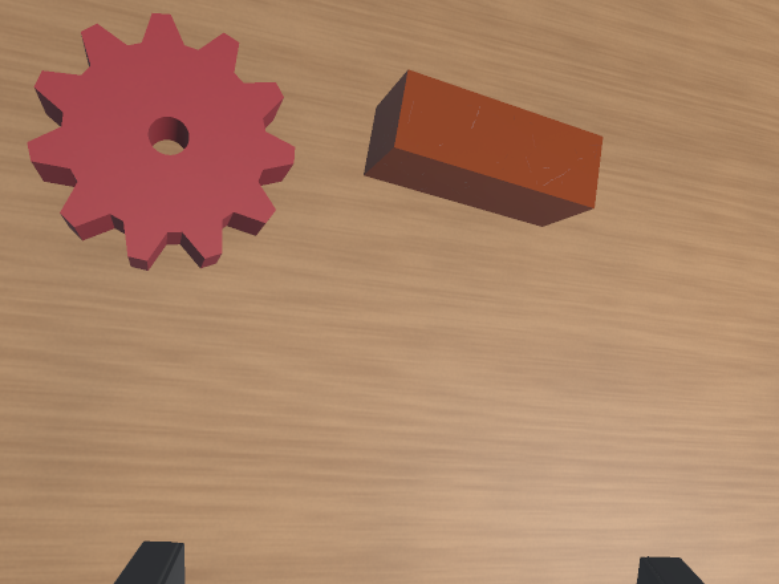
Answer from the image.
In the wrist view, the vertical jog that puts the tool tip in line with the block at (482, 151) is 6.6 cm up.
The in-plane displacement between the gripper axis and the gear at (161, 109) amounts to 4.8 cm to the left and 7.4 cm up.
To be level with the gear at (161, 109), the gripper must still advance 4.5 cm.
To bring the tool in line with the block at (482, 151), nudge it right.
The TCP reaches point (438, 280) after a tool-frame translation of 1.2 cm to the right, 3.5 cm up and 6.8 cm forward.
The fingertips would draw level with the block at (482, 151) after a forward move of 5.7 cm.
